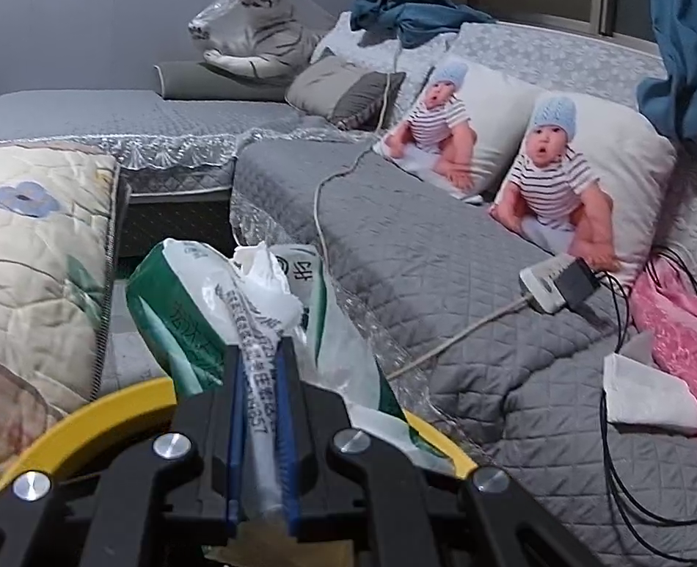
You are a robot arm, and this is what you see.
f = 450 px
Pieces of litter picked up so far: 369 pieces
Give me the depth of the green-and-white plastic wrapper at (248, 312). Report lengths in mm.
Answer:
131 mm
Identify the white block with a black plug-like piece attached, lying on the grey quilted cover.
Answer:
It is a power strip with a black adapter plugged into it.
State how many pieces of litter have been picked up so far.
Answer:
369 pieces
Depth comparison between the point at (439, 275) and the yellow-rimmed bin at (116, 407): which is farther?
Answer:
the point at (439, 275)
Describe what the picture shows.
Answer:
A black gripper holds a green-and-white plastic bag over a yellow-rimmed container, with grey quilted seating, pillows and cables behind it.
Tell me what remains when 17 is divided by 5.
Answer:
Dividing 17 by 5 leaves a remainder of 2.
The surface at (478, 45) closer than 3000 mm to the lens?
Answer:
yep
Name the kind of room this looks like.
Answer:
A living room
